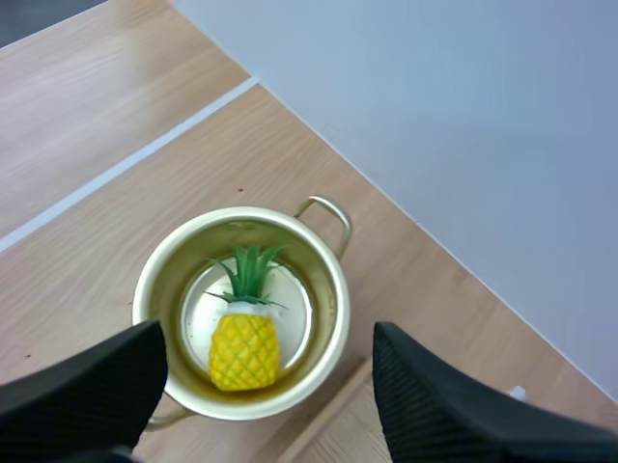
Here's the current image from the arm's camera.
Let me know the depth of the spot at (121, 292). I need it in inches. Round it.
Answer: 14 inches
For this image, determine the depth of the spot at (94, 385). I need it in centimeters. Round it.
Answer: 8 centimeters
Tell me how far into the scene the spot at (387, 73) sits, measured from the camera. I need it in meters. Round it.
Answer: 0.30 meters
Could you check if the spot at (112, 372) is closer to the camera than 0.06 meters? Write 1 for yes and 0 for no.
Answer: 0
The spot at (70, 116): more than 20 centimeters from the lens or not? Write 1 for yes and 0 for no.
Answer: 1
